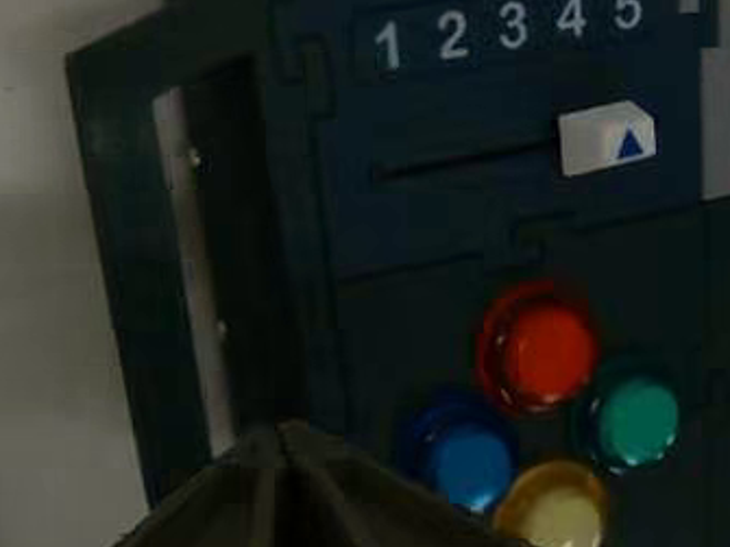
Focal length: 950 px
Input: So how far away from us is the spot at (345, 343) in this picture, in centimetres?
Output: Approximately 21.7 cm.
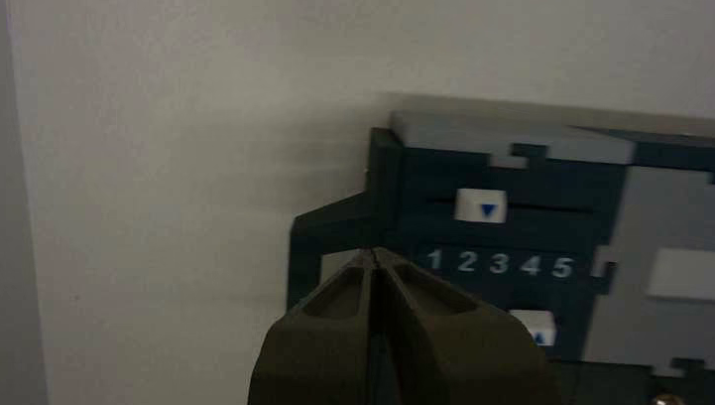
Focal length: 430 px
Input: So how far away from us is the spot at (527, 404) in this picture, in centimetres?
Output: Approximately 7.1 cm.
